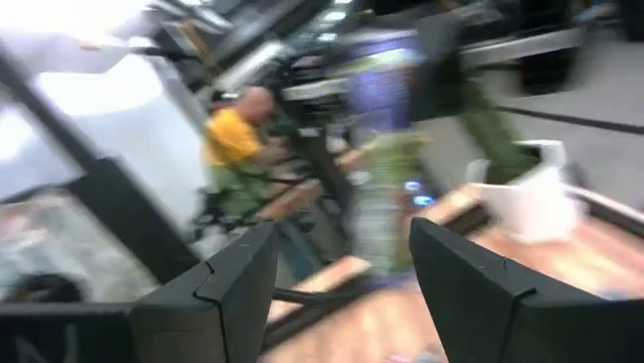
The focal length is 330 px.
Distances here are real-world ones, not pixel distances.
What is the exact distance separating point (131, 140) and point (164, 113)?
1.547ft

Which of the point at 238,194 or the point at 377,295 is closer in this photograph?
the point at 377,295

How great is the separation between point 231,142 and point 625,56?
123.92 inches

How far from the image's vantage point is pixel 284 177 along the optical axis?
1974 mm

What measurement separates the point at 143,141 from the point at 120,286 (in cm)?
146.7

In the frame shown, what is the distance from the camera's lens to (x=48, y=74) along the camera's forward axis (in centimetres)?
312.8

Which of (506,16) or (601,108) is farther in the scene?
(601,108)

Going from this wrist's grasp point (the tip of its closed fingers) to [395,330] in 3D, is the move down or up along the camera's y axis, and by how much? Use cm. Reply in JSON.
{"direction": "down", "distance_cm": 25.7}

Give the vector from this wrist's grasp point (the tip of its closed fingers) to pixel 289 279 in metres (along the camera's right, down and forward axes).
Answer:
(-0.244, 0.747, 2.387)

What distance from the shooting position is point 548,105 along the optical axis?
2.722 meters

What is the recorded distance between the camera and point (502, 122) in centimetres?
52.8

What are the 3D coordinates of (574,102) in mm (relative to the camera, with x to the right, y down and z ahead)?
(1971, -592, 2520)

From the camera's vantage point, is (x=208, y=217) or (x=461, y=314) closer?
(x=461, y=314)

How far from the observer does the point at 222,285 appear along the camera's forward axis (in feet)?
0.208

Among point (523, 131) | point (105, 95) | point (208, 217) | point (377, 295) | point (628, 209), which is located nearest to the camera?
point (628, 209)

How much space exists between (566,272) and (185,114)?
12.619ft

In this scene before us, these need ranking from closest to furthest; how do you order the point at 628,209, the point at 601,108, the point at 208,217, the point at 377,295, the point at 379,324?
1. the point at 628,209
2. the point at 379,324
3. the point at 377,295
4. the point at 208,217
5. the point at 601,108

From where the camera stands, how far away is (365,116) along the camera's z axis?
16.5 centimetres

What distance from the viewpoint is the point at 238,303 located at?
0.067 m

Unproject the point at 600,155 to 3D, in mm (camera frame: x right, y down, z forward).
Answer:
(1621, -133, 1879)

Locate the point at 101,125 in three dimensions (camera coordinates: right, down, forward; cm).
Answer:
(-219.1, -53.2, 326.0)

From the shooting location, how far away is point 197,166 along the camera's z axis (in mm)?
3689

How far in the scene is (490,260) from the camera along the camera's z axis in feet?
0.248

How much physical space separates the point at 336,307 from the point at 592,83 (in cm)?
302.2

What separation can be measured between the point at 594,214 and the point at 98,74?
411.2cm

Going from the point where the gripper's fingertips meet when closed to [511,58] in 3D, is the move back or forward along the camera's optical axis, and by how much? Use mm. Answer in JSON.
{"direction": "forward", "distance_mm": 82}

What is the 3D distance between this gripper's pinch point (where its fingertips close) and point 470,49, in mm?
148
